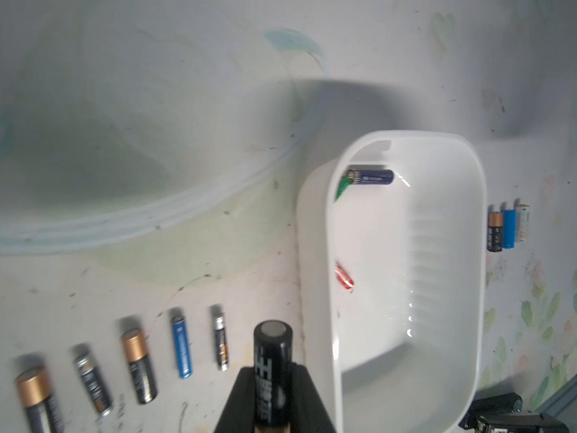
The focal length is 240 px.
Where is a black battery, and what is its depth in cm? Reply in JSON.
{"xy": [273, 331], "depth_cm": 8.5}
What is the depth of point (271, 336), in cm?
8.2
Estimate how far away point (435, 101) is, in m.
0.257
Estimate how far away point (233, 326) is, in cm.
20.0
